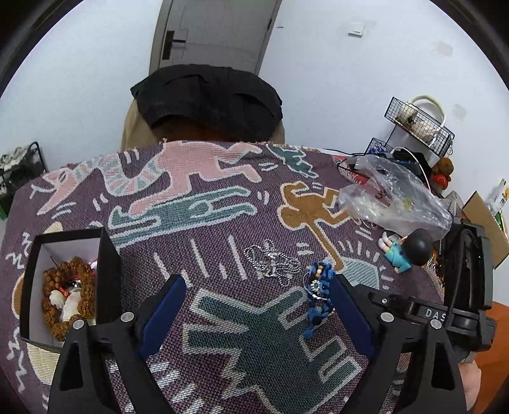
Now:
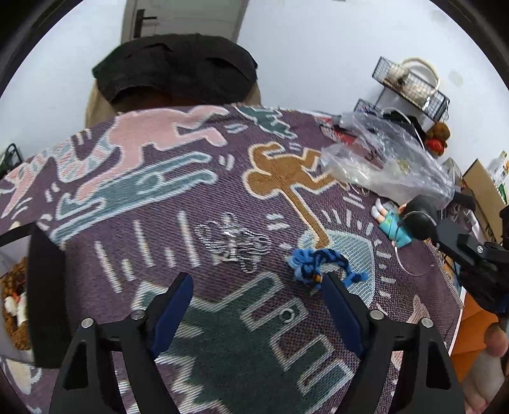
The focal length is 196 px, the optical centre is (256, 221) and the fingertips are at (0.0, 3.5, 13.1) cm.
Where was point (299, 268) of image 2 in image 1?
[322, 284]
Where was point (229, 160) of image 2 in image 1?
[265, 195]
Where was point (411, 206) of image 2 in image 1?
[412, 237]
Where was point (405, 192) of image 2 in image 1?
[407, 226]
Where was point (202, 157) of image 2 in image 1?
[243, 191]
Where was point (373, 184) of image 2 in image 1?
[381, 220]
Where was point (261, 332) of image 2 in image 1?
[292, 331]
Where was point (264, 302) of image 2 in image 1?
[295, 309]
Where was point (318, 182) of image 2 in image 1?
[336, 218]
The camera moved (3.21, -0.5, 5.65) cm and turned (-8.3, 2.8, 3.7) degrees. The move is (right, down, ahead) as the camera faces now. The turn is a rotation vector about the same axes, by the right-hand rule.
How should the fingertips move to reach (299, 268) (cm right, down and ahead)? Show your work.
Match in image 1: (322, 284)
Lens distortion: too large to triangulate
Depth ≈ 17.3 cm
Right of the camera ≈ 4.0 cm
Down from the camera ≈ 4.3 cm
Offset = (right, down, depth) - fingertips = (4.0, 4.3, 17.3) - (0.0, 3.5, 13.1) = (4.0, 0.8, 4.2) cm
Between the fingers? no
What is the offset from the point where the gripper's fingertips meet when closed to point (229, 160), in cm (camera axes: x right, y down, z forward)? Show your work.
Match in image 1: (265, 195)
Lens distortion: small
Without the rotation = (265, 195) rotated by (8.3, -2.8, -3.7) degrees = (253, 165)
Parallax in x = 253 - 229 = 24 px
Pixels from centre = 253 - 256 = -3 px
Depth = (focal length · move right - pixels from centre · move ahead) / parallax = (196 · 3.21 - (-3) · 5.65) / 24 = (629.16 - (-16.95)) / 24 = 646.11 / 24 = 26.9 cm
Right of the camera ≈ -3.8 cm
Down from the camera ≈ -8.7 cm
Offset = (right, down, depth) - fingertips = (-3.8, -8.7, 26.9) - (0.0, 3.5, 13.1) = (-3.8, -12.2, 13.8) cm
Between the fingers? no
